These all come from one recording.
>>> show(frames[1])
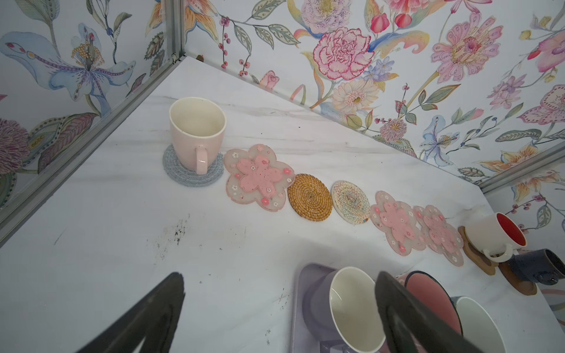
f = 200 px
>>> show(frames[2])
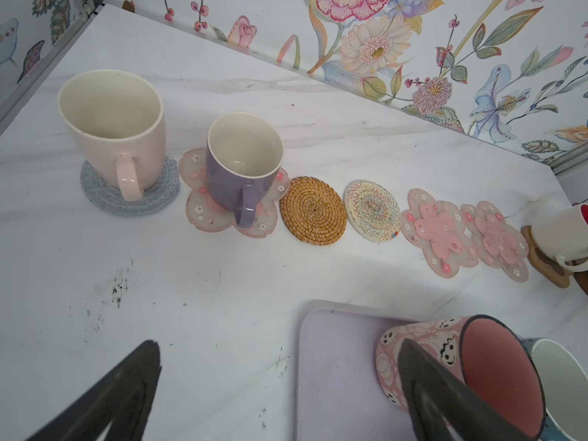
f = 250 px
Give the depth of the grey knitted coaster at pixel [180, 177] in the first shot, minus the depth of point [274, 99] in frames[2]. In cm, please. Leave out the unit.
-10.3
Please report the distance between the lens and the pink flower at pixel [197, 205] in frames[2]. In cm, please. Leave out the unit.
31.0
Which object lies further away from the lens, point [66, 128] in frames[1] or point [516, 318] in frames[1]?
point [516, 318] in frames[1]
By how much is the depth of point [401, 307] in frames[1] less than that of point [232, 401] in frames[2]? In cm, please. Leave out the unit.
16.6
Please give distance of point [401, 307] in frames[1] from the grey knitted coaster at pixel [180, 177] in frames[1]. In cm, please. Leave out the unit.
35.0
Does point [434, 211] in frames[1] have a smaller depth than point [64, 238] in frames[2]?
nope
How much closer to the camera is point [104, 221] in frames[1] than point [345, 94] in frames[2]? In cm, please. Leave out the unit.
25.5
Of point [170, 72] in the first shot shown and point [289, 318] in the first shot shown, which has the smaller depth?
point [289, 318] in the first shot shown
